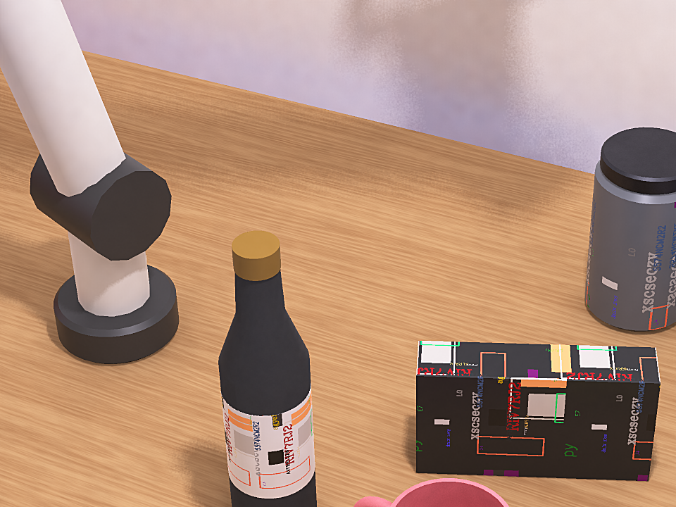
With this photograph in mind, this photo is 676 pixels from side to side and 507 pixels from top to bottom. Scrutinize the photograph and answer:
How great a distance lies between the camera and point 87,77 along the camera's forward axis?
1125 mm

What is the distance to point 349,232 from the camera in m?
1.39

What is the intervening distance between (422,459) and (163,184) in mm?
283

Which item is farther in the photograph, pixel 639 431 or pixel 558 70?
pixel 558 70

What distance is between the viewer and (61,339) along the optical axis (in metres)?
1.26

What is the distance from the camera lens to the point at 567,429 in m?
1.11

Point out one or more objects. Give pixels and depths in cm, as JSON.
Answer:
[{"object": "jar", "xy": [634, 232], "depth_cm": 120.6}, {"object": "bottle", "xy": [265, 386], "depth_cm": 101.5}]

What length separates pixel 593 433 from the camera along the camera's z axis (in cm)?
110.9

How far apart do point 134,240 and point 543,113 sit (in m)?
0.50

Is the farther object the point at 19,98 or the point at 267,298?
the point at 19,98

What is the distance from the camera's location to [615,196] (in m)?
1.20

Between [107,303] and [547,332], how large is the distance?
13.81 inches

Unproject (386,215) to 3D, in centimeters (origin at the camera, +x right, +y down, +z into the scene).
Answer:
(4.3, -3.3, 140.8)

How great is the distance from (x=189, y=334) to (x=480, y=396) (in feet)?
0.94

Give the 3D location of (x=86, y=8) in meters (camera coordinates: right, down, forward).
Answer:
(-0.275, -0.268, 1.729)

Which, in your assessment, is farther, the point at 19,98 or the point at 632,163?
the point at 632,163

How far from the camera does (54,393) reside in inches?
48.34

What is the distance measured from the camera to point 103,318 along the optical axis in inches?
49.00
